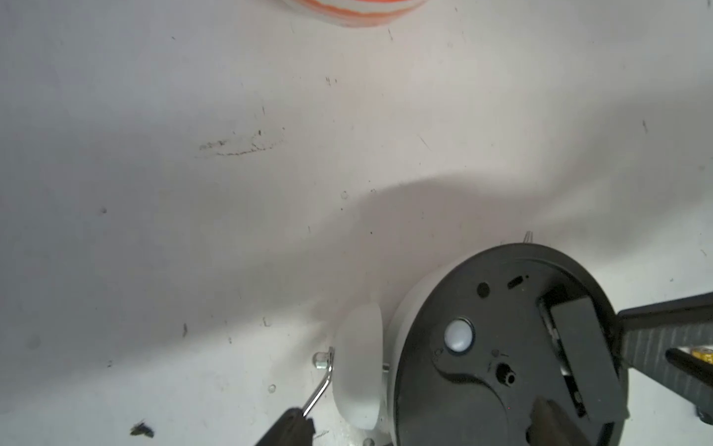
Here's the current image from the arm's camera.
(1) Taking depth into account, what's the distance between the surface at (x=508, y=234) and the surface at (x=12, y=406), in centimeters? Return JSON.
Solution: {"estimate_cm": 24.6}
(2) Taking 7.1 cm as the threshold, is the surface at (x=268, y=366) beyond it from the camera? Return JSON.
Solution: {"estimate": true}
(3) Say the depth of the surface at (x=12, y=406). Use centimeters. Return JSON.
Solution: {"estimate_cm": 14.8}
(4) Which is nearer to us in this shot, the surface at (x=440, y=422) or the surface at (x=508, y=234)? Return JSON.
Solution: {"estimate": "surface at (x=440, y=422)"}
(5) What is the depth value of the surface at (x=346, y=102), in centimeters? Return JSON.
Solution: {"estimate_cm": 18.5}
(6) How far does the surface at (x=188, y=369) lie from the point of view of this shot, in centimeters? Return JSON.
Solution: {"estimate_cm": 16.0}
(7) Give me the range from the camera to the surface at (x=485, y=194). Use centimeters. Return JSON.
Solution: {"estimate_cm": 19.8}
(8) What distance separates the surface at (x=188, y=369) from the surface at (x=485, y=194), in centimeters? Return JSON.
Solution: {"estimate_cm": 18.0}
